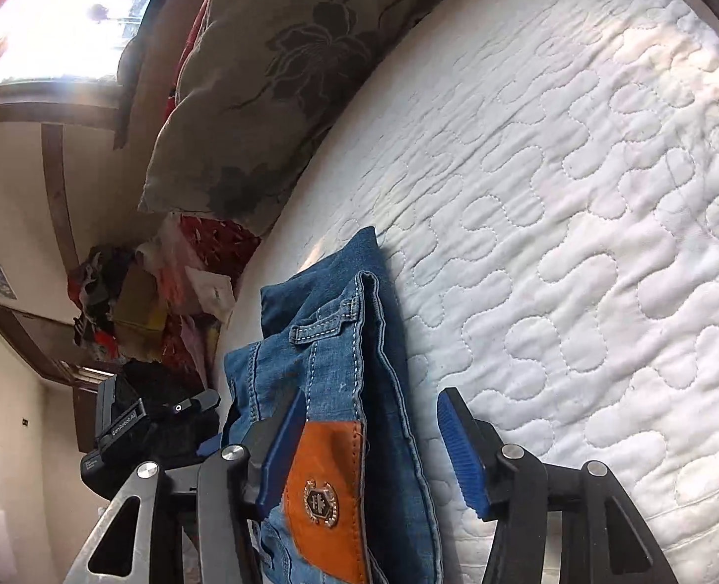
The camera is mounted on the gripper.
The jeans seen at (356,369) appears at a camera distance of 0.13 m.
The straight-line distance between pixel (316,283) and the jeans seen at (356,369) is 0.09 m.
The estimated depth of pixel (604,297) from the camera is 0.08 m.
